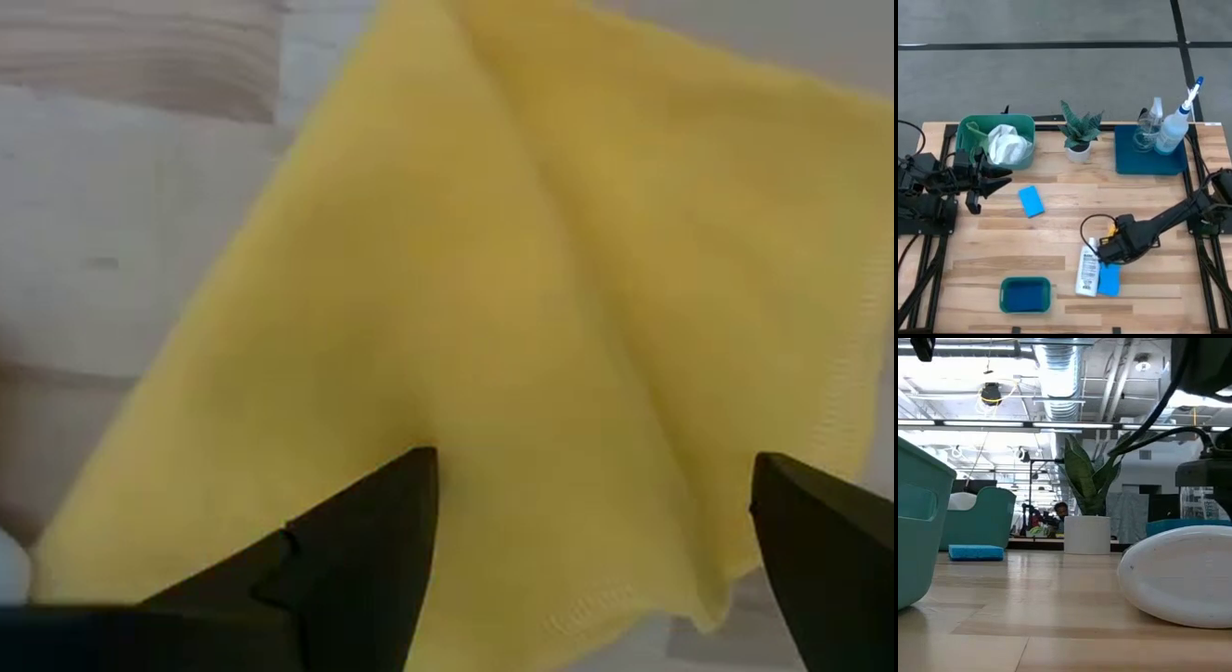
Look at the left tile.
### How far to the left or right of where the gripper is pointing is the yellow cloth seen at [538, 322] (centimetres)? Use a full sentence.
Seen from the wrist camera, the yellow cloth seen at [538, 322] is offset from the fingertips by 1.0 centimetres to the left.

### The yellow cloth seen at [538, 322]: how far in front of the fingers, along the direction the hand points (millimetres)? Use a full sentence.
To be level with the yellow cloth seen at [538, 322], the gripper must still advance 10 millimetres.

